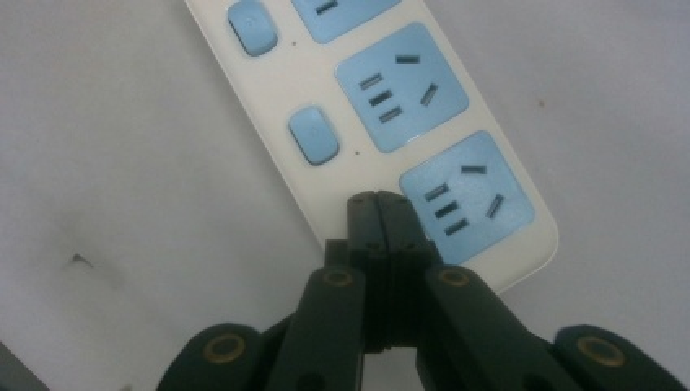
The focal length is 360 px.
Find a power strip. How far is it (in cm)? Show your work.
Location: (371, 118)
Edge pixels: (287, 180), (466, 73)
Span in the image = sqrt((466 - 287)**2 + (180 - 73)**2) = 209 px
Physical span ~ 6.9 cm
Distance from the camera = focal length * physical span / span in the image = 360 * 6.9 / 209 = 11.9 cm
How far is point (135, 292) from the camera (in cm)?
14.2
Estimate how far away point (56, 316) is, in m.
0.142
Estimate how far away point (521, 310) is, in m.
0.146
